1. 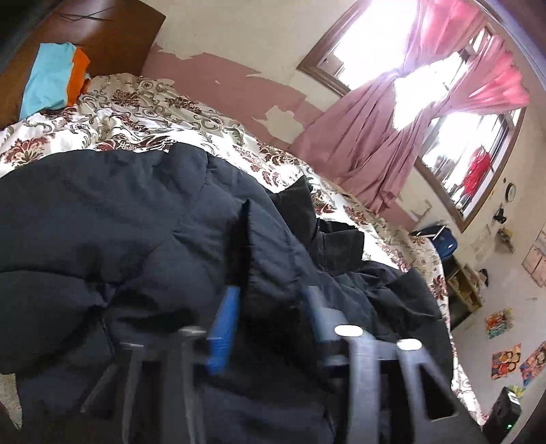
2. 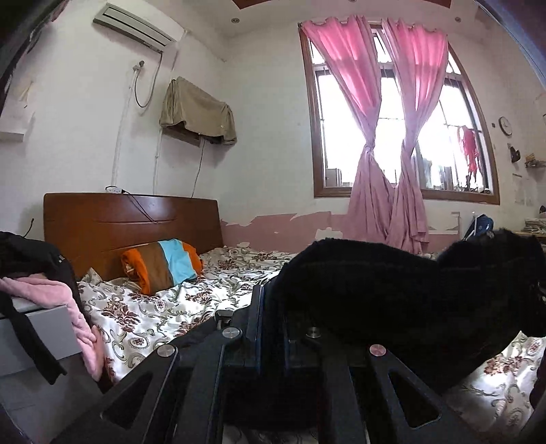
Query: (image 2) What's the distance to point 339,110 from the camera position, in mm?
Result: 1537 millimeters
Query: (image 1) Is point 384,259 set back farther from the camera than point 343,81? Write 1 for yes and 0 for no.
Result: 0
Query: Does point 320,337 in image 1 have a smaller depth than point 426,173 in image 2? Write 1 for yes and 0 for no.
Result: 1
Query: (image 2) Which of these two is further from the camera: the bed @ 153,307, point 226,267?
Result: point 226,267
